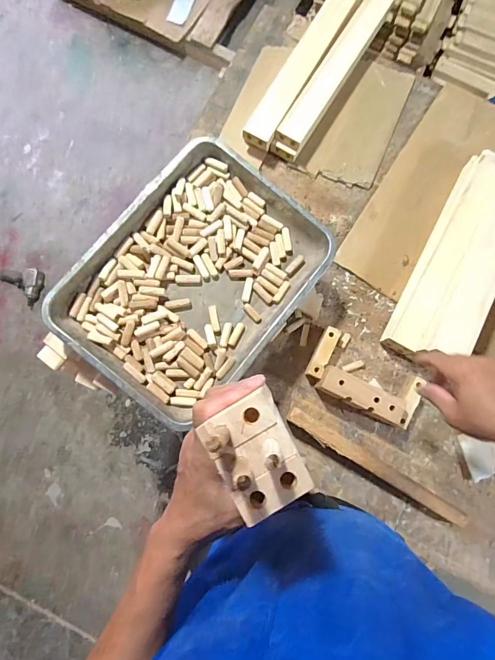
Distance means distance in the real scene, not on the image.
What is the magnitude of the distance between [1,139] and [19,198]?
0.272 m

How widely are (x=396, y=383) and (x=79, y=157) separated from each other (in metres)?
1.465

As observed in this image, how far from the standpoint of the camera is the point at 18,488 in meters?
1.284

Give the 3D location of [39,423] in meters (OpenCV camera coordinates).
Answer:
(-0.744, 0.334, 1.346)

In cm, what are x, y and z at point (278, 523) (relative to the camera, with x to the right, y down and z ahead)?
(3.7, 23.4, 45.3)

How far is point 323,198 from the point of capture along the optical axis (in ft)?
2.431

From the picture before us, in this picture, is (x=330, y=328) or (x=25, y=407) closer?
(x=330, y=328)

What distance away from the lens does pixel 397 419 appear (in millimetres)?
624

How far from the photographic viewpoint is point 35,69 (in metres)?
1.565

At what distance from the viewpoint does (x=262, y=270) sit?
2.011 ft

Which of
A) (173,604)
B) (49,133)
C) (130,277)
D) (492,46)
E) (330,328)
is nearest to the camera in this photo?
(173,604)

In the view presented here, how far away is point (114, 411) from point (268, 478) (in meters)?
1.205

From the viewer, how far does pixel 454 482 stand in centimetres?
67.3

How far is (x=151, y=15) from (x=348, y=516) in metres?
1.909

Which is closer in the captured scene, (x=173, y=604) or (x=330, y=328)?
(x=173, y=604)

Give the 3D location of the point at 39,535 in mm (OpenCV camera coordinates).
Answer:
(-701, 694, 1268)

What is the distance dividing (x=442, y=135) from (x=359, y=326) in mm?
437

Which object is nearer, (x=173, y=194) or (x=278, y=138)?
(x=173, y=194)

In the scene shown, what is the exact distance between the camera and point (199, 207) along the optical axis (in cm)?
60.9

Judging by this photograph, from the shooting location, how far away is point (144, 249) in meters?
0.585

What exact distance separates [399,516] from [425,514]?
1.78 inches

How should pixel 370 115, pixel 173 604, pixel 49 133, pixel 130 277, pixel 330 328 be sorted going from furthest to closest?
pixel 49 133
pixel 370 115
pixel 330 328
pixel 130 277
pixel 173 604

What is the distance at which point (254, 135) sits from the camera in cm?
70.6
